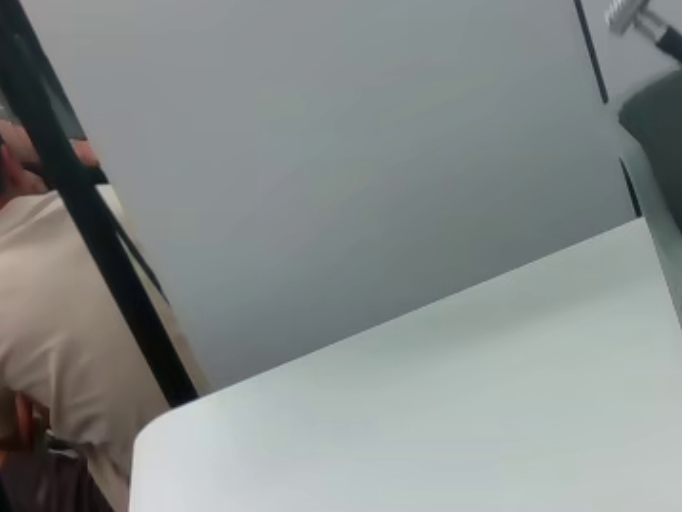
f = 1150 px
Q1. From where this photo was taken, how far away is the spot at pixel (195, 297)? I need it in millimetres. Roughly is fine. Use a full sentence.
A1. Seen from the camera, the spot at pixel (195, 297) lies at a depth of 955 millimetres.

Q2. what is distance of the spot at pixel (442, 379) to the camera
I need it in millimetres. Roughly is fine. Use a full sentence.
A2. Seen from the camera, the spot at pixel (442, 379) lies at a depth of 735 millimetres.

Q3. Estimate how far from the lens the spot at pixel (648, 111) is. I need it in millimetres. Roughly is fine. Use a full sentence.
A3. The depth at the spot at pixel (648, 111) is 513 millimetres.

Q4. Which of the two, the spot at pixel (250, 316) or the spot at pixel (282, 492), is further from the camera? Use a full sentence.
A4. Ranking the spot at pixel (250, 316) and the spot at pixel (282, 492) by depth, the farther comes out as the spot at pixel (250, 316).

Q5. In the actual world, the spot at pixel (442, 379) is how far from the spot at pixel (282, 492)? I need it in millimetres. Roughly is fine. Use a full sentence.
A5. As the crow flies, the spot at pixel (442, 379) to the spot at pixel (282, 492) is 126 millimetres.

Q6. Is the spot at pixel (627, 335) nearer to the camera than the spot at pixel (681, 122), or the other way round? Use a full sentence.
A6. Of the spot at pixel (681, 122) and the spot at pixel (627, 335), the lower depth value goes to the spot at pixel (681, 122).

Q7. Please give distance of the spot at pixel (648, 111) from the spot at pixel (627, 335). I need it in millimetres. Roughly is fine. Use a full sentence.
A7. The spot at pixel (648, 111) and the spot at pixel (627, 335) sit about 220 millimetres from each other.

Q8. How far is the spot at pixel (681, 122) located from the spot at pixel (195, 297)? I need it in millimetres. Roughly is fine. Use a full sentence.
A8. Between the spot at pixel (681, 122) and the spot at pixel (195, 297), the distance is 522 millimetres.

